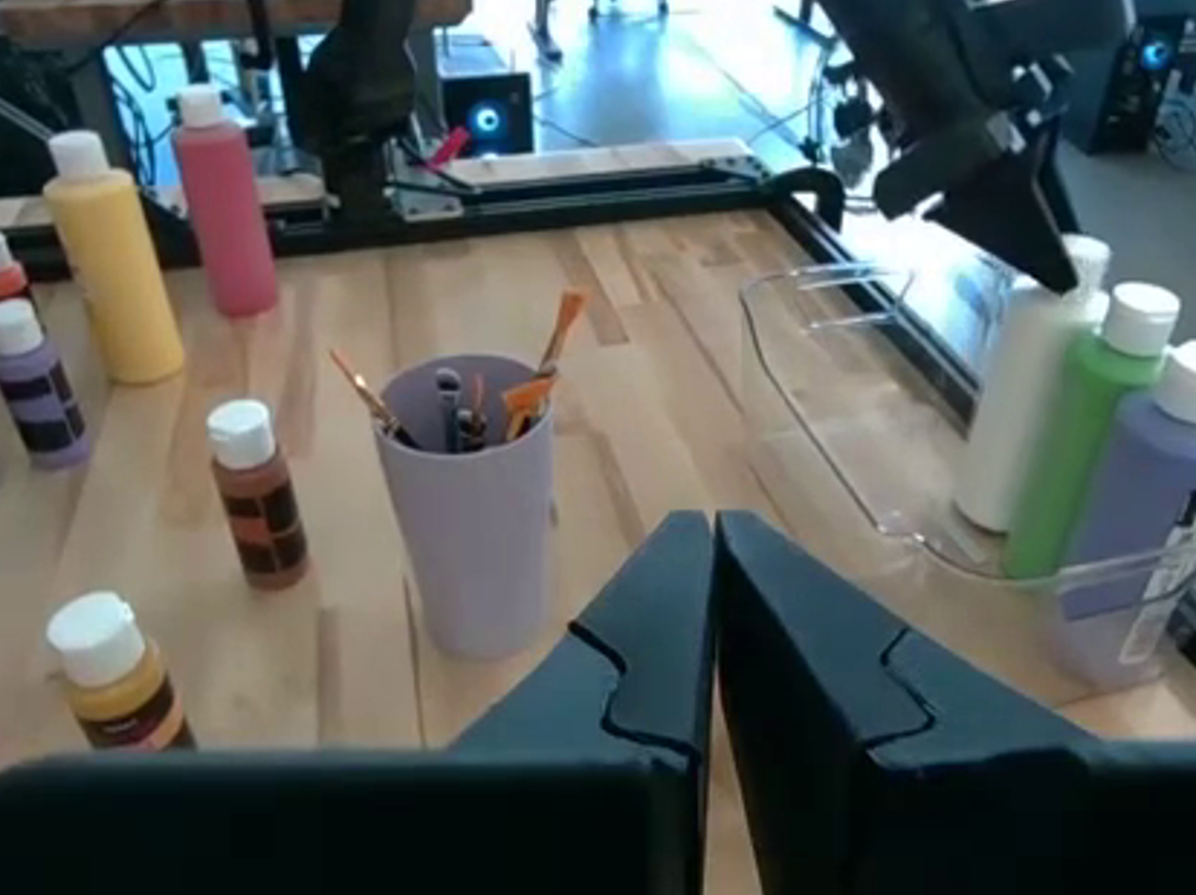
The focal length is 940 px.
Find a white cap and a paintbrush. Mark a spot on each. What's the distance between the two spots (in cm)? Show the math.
White cap: at (97, 638), depth ≈ 32.7 cm
Paintbrush: at (392, 433), depth ≈ 39.3 cm
Difference in the image plane ≈ 11.2 cm
Depth difference = 39.3 - 32.7 = 6.6 cm
Distance = √(difference in the image plane² + depth difference²) = √(11.2² + 6.6²) = 13.0 cm
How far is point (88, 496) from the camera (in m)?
0.532
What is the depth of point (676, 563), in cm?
8.9
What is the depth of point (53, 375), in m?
0.529
